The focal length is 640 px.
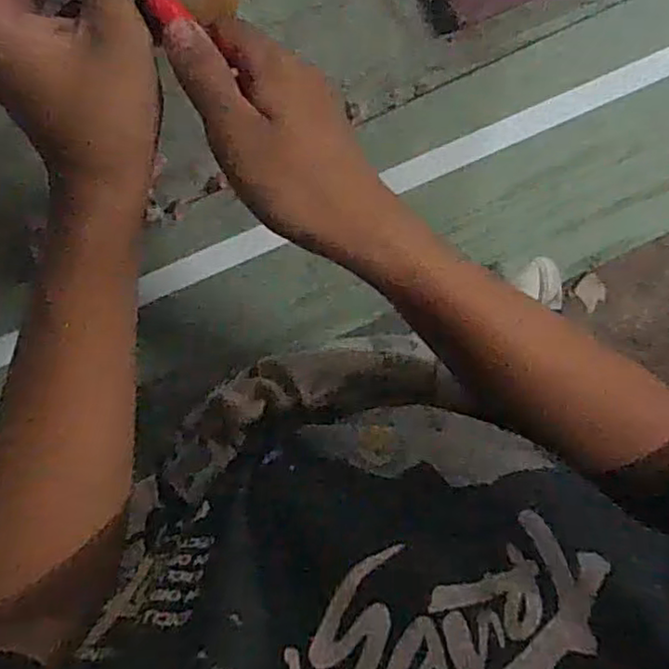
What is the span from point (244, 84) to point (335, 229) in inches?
3.03

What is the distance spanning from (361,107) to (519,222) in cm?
15.3

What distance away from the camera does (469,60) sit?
18.16 inches

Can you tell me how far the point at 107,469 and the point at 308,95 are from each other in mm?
219

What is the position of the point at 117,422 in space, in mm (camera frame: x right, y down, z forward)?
(-112, 42, 352)

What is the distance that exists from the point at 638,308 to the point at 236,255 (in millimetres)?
1164

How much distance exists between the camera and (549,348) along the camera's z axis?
13.00 inches

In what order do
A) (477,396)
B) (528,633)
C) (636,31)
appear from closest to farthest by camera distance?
(528,633) < (477,396) < (636,31)

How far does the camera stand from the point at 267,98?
27.7 cm

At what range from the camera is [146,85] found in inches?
11.11

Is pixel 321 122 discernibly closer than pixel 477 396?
Yes

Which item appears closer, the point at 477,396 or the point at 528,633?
the point at 528,633

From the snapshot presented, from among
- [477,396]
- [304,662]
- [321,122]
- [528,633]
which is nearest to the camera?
[528,633]

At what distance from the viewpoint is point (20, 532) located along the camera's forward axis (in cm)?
33.5

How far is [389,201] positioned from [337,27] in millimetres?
240

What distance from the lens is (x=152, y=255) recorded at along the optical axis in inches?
19.19

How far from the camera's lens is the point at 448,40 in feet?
1.510

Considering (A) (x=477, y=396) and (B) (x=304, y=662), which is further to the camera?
(A) (x=477, y=396)

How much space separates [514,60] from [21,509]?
0.429m

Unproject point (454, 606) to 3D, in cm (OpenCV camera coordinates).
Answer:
(4.2, 8.9, 23.3)

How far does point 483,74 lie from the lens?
46.4 cm

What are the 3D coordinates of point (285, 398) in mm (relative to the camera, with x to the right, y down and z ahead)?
(-29, 35, 412)

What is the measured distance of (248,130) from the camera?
0.274 metres
